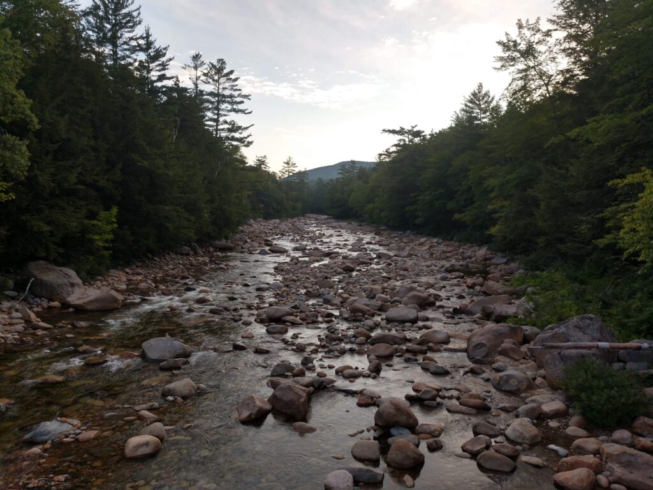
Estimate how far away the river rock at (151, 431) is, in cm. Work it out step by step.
Opposite edges: (141, 429), (165, 437)
Physical size ≈ 34.1 cm
Size in the image = √((165 - 141)² + (437 - 429)²) = 25 px
Focal length ≈ 420 px
Depth = focal length × physical size / size in the image = 420 × 34.1 / 25 = 572.9 cm
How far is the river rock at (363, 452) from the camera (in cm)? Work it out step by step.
Opposite edges: (350, 450), (380, 450)
Physical size ≈ 37.8 cm
Size in the image = 380 - 350 = 30 px
Depth = focal length × physical size / size in the image = 420 × 37.8 / 30 = 529.2 cm
